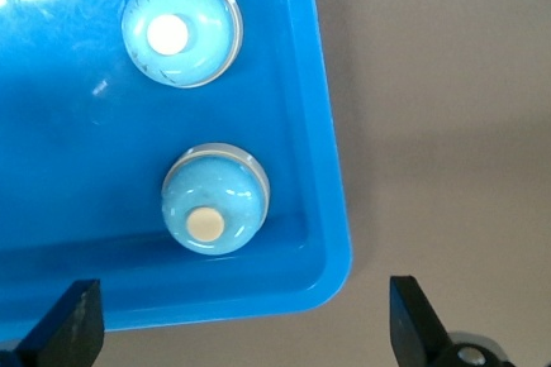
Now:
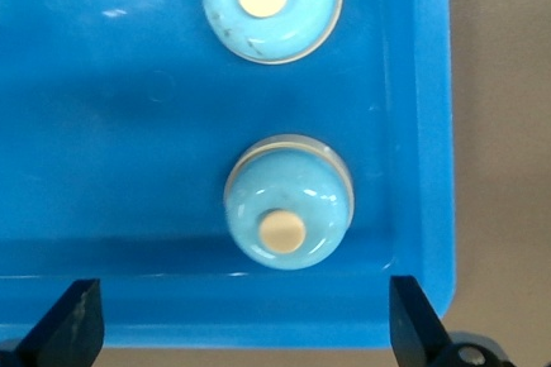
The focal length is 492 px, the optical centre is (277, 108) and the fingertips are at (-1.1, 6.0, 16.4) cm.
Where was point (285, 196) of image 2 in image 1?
[206, 196]
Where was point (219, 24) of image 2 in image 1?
[138, 61]
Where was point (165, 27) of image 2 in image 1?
[98, 62]
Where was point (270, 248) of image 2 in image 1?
[198, 239]
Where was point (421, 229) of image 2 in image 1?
[320, 211]
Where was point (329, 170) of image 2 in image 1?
[244, 170]
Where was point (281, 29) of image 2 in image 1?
[189, 62]
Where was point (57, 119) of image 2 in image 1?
[15, 146]
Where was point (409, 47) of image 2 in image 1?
[294, 66]
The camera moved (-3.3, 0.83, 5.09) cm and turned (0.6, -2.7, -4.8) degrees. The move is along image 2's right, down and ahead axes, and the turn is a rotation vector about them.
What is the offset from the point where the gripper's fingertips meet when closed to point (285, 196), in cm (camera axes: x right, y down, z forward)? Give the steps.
Same point in image 1: (206, 196)
Lens distortion: small
With the camera's turn undone = (206, 196) rotated by (-0.6, 2.7, 4.8) degrees = (222, 196)
Shift in x = 222 − 285 = -63 px
Pixels from centre = 222 − 277 = -55 px
Depth = (focal length × move right − pixels from centre × move ahead) ÷ shift = (492 × (-3.3) − (-55) × 5.09) ÷ (-63) = (-1623.6 − (-279.95)) ÷ (-63) = -1343.65 ÷ (-63) = 21.3 cm
Right of the camera = (x − centre x) × depth ÷ focal length = (285 − 277) × 21.3 ÷ 492 = 0.3 cm
Down from the camera = (y − centre y) × depth ÷ focal length = (196 − 108) × 21.3 ÷ 492 = 3.8 cm
Offset = (right, down, depth) − fingertips = (0.3, 3.8, 21.3) − (-1.1, 6.0, 16.4) = (1.4, -2.2, 4.9) cm
Between the fingers? no
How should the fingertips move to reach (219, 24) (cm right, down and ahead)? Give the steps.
Same point in image 1: (138, 61)
Lens distortion: small
With the camera's turn undone = (138, 61) rotated by (-0.6, 2.7, 4.8) degrees = (167, 56)
Shift in x = 167 − 219 = -52 px
Pixels from centre = 167 − 277 = -110 px
Depth = (focal length × move right − pixels from centre × move ahead) ÷ shift = (492 × (-3.3) − (-110) × 5.09) ÷ (-52) = (-1623.6 − (-559.9)) ÷ (-52) = -1063.7 ÷ (-52) = 20.5 cm
Right of the camera = (x − centre x) × depth ÷ focal length = (219 − 277) × 20.5 ÷ 492 = -2.4 cm
Down from the camera = (y − centre y) × depth ÷ focal length = (24 − 108) × 20.5 ÷ 492 = -3.5 cm
Offset = (right, down, depth) − fingertips = (-2.4, -3.5, 20.5) − (-1.1, 6.0, 16.4) = (-1.3, -9.5, 4.1) cm
Between the fingers? no
